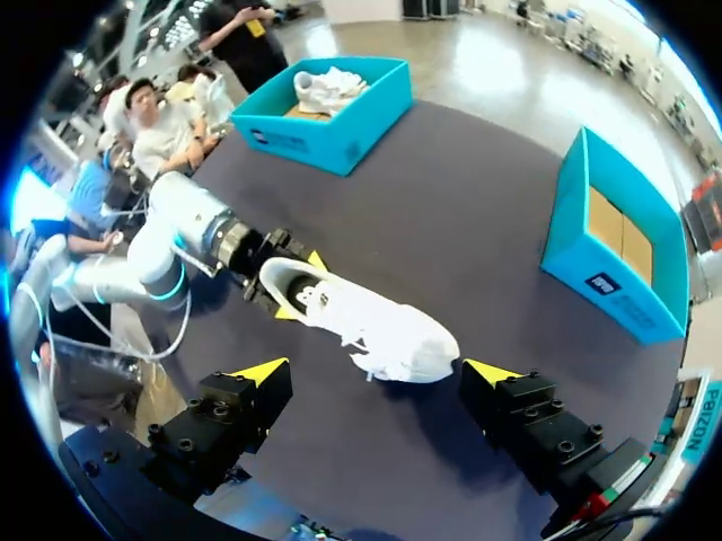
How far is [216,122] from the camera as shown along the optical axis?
134.9 cm

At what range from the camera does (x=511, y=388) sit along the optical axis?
7.2 cm

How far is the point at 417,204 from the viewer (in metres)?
0.411

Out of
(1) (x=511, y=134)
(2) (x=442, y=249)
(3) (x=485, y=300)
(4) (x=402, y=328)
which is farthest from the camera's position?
(1) (x=511, y=134)

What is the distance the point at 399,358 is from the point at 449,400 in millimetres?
129

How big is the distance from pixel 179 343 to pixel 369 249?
1.679ft

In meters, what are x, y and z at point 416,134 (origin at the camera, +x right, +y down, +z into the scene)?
(0.090, -0.324, 0.465)

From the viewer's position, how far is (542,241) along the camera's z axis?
35.5cm

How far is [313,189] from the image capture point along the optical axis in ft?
1.506

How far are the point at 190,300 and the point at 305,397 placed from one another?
1.205 ft

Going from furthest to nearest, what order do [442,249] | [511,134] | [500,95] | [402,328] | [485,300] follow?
1. [500,95]
2. [511,134]
3. [442,249]
4. [485,300]
5. [402,328]

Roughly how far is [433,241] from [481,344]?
184 mm

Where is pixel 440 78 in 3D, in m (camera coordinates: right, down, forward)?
(0.634, -1.992, 1.691)

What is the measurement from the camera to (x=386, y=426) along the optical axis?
0.315 meters

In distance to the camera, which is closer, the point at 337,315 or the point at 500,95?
the point at 337,315

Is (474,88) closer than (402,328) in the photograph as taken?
No

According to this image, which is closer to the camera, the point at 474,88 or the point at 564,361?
the point at 564,361

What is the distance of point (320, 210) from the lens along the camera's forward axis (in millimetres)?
440

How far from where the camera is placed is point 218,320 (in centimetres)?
41.0

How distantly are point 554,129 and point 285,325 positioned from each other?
2427mm

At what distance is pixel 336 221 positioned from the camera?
1.399ft

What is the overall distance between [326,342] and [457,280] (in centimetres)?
23.2

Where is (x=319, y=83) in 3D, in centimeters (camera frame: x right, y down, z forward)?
(-14.2, -47.7, 43.0)
